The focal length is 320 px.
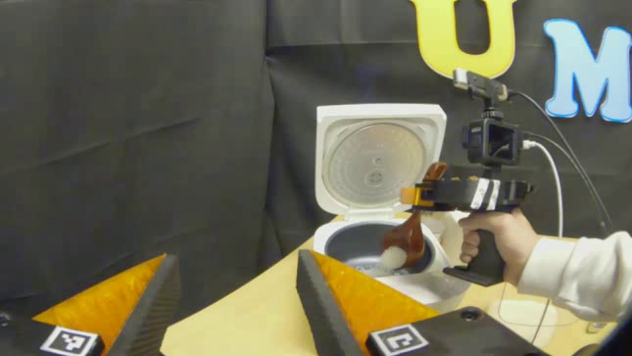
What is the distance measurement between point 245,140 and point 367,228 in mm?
604

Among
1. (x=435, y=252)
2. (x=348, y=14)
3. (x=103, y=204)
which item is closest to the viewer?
(x=435, y=252)

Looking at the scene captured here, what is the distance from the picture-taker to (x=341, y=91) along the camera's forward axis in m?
1.045

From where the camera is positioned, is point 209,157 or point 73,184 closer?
point 73,184

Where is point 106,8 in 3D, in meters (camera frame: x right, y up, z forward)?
(-0.489, 0.455, 0.519)

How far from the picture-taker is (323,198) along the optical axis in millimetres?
669

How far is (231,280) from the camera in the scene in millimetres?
1172

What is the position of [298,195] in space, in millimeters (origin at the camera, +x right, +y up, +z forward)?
(-69, -81, 1262)

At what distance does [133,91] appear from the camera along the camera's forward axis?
0.665 metres

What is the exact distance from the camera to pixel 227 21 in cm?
88.5

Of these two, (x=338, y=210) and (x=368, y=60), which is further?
(x=368, y=60)

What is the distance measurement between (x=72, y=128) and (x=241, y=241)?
78.6cm

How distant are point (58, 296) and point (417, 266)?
862 mm

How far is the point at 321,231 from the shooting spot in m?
0.664

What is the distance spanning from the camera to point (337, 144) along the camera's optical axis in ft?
1.975

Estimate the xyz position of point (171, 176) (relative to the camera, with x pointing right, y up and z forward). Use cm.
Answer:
(-41.3, -0.3, 83.8)

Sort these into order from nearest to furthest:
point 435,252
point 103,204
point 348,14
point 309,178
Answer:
point 435,252 < point 103,204 < point 348,14 < point 309,178

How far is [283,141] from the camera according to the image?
3.965 feet

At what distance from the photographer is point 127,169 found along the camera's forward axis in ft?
2.315

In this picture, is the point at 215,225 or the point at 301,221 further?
the point at 301,221

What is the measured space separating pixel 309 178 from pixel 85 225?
0.808 metres

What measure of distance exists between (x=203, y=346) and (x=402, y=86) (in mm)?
951

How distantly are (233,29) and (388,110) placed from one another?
681 millimetres
